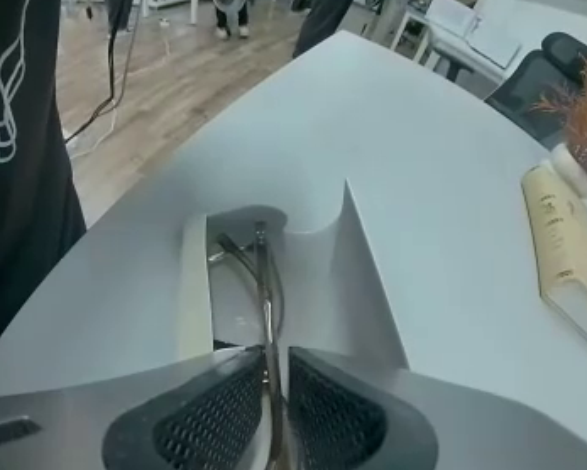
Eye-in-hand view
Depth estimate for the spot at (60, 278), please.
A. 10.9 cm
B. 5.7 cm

A. 10.9 cm

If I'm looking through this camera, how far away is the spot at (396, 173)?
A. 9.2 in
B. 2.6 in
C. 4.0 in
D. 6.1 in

A. 9.2 in

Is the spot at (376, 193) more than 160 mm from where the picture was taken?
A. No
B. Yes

B. Yes

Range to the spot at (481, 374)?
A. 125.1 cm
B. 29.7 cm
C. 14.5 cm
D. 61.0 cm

C. 14.5 cm

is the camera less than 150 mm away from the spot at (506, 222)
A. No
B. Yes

A. No

